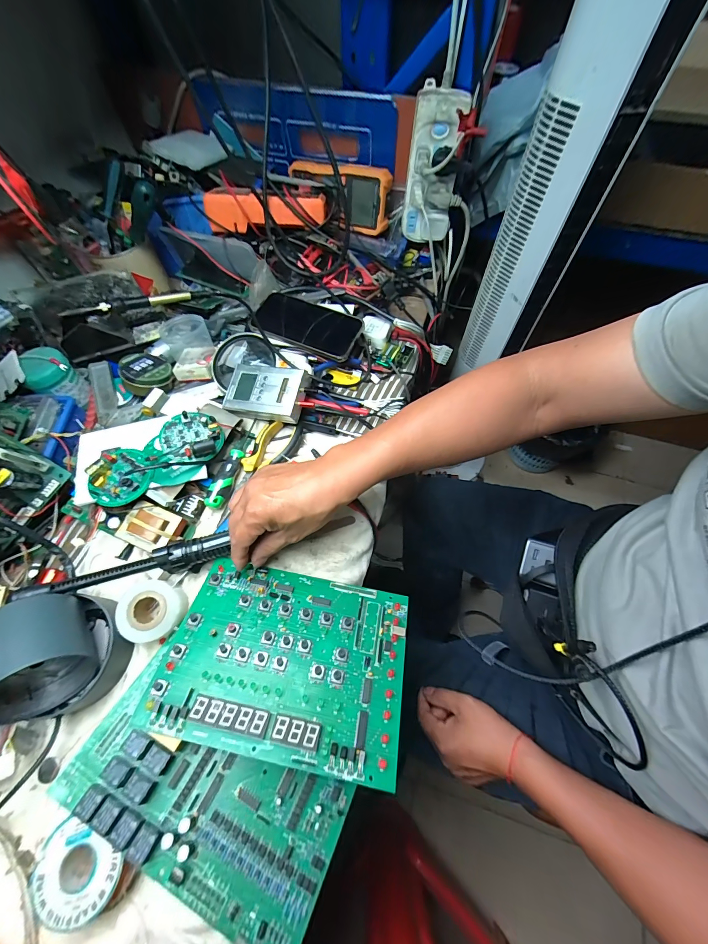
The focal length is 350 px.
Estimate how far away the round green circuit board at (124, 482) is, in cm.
40.3
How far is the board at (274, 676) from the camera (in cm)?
32.8
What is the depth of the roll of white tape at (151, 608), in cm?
36.4
